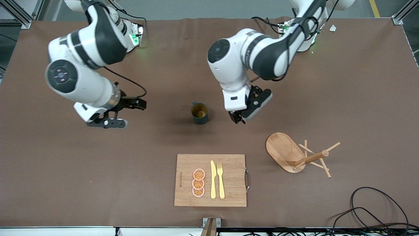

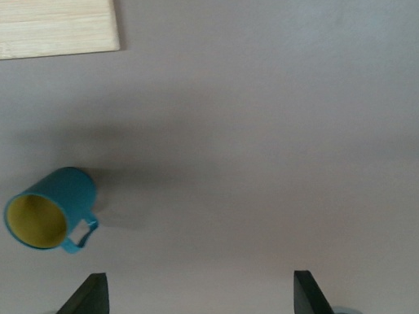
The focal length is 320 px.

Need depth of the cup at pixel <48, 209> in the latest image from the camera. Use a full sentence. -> The camera is separated from the cup at pixel <48, 209> in the latest image by 18.5 inches.
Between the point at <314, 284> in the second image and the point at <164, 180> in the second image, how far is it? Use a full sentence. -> The actual distance between the point at <164, 180> in the second image and the point at <314, 284> in the second image is close to 14.0 inches.
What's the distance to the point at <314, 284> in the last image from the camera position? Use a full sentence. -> The camera sees the point at <314, 284> in the last image at a depth of 5.1 inches.
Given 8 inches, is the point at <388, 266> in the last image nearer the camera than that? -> no
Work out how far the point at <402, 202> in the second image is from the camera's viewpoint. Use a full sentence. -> Looking through the camera, the point at <402, 202> in the second image is about 17.9 inches away.
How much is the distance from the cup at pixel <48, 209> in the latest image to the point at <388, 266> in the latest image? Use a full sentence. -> As the crow flies, the cup at pixel <48, 209> in the latest image to the point at <388, 266> in the latest image is 21.1 inches.
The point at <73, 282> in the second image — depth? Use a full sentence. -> The point at <73, 282> in the second image lies at roughly 21.2 inches from the camera.
